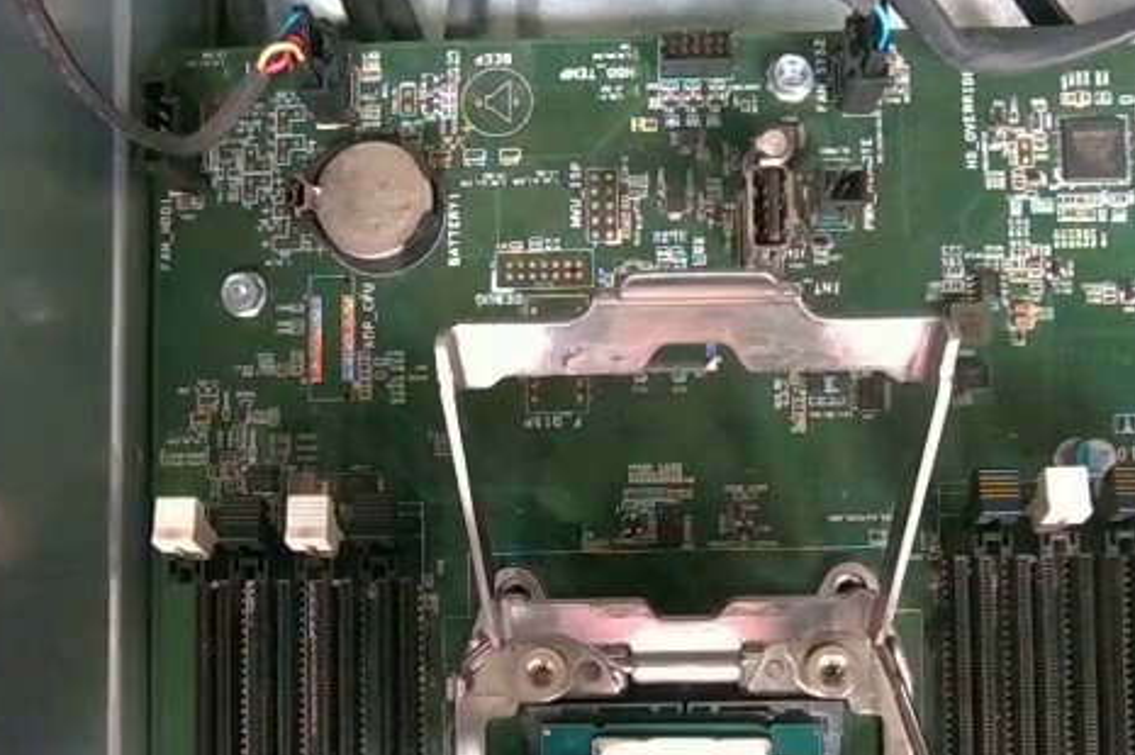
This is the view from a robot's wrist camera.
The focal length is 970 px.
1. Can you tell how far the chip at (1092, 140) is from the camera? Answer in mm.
approximately 164 millimetres
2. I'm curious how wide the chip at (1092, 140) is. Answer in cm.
approximately 1.1 centimetres
